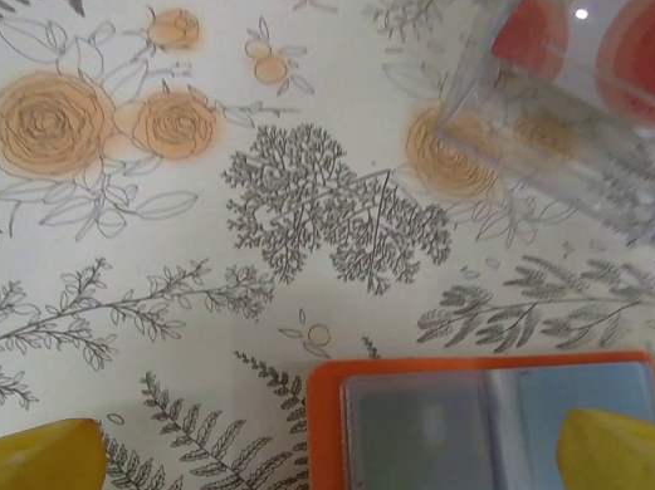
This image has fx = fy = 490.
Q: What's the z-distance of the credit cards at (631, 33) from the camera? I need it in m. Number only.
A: 0.167
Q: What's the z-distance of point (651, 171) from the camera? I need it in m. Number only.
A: 0.212
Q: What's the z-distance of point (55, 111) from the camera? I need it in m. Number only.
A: 0.168
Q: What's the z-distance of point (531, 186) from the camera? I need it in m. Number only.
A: 0.198
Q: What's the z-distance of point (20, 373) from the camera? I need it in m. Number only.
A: 0.144
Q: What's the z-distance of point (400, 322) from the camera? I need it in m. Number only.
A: 0.172
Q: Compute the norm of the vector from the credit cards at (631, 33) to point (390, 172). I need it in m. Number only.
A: 0.092
